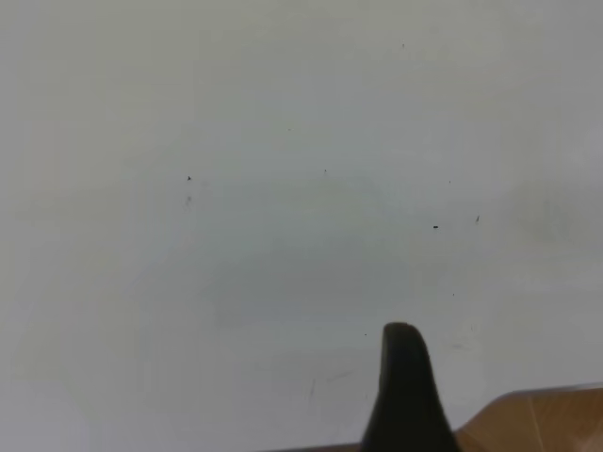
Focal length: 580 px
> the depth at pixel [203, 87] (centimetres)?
54.8 cm.
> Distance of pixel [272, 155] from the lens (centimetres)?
51.1 cm.
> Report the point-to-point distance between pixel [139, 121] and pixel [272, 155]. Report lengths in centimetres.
13.0 cm.
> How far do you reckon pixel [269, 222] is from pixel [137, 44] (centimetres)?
24.2 cm.
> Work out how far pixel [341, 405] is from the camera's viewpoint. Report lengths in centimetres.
41.5 cm.
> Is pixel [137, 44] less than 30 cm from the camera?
No.
